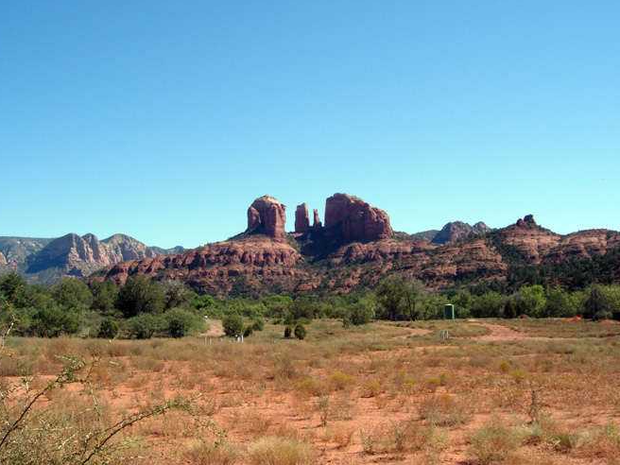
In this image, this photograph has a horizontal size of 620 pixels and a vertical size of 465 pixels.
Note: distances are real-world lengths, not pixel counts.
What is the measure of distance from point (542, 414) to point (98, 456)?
8.08 meters

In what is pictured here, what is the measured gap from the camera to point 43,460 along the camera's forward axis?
4.40 metres

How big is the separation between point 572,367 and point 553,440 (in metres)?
10.9

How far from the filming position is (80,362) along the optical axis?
4.47 meters

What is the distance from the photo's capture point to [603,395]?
11797 millimetres

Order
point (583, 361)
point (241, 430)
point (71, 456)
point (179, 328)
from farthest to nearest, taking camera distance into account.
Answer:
point (179, 328) → point (583, 361) → point (241, 430) → point (71, 456)

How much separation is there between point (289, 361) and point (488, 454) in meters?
12.2

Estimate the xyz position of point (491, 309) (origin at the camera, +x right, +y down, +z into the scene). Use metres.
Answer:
(23.25, 9.90, 63.77)

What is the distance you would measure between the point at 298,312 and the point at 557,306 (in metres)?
31.8

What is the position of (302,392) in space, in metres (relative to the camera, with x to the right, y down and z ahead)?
(-0.20, 4.22, 12.93)

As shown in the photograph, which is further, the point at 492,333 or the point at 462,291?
the point at 462,291

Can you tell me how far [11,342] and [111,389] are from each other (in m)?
10.5

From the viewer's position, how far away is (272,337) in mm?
36304

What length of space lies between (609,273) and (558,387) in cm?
6981

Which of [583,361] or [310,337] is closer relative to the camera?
[583,361]

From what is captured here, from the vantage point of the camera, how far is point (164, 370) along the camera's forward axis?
17.1 m

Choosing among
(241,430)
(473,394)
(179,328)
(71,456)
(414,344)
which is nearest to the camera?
(71,456)

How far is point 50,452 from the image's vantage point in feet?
14.5

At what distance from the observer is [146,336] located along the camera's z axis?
3258 cm

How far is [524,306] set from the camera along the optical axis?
6257 cm

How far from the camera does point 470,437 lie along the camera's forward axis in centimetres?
834

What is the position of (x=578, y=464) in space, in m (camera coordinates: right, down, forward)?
(3.65, 3.16, 6.87)
